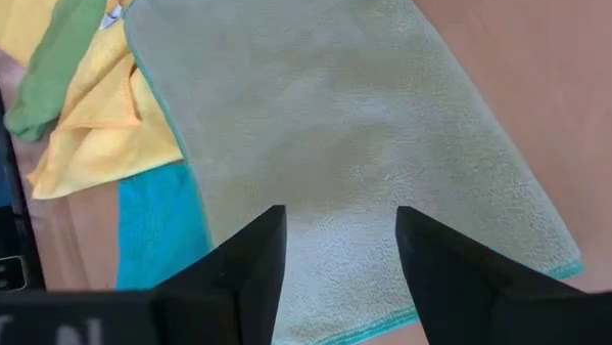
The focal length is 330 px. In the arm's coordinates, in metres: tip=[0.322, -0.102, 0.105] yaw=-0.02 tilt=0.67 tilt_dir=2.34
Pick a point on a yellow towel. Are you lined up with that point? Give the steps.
Yellow towel: at (110, 139)
Where the gripper would land if lowered straight down: (421, 213)
Gap right in the picture ≈ -0.285 m
Gap up in the picture ≈ 0.066 m
Picture right, in the arm's axes = (cos(yaw), sin(yaw)) = (cos(-0.02), sin(-0.02)) = (1.000, -0.020)
Picture up, in the arm's axes = (-sin(yaw), cos(yaw)) = (0.020, 1.000)
Move = gap right * picture right + gap up * picture up = -0.285 * (1.000, -0.020) + 0.066 * (0.020, 1.000) = (-0.284, 0.072) m
Goal = tip + move = (0.322, -0.102) + (-0.284, 0.072) = (0.038, -0.030) m
Length of the move = sqrt((-0.284)^2 + 0.072^2) = 0.293 m
Lined up (within 0.02 m)? 0.293 >= 0.02, so no
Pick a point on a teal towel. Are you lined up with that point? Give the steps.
Teal towel: at (163, 240)
Where the gripper would land if lowered straight down: (421, 213)
Gap right in the picture ≈ -0.228 m
Gap up in the picture ≈ -0.028 m
Picture right, in the arm's axes = (cos(yaw), sin(yaw)) = (cos(-0.02), sin(-0.02)) = (1.000, -0.020)
Picture up, in the arm's axes = (-sin(yaw), cos(yaw)) = (0.020, 1.000)
Move = gap right * picture right + gap up * picture up = -0.228 * (1.000, -0.020) + (-0.028) * (0.020, 1.000) = (-0.229, -0.023) m
Goal = tip + move = (0.322, -0.102) + (-0.229, -0.023) = (0.093, -0.125) m
Length of the move = sqrt((-0.229)^2 + (-0.023)^2) = 0.230 m
Lined up (within 0.02 m)? 0.230 >= 0.02, so no
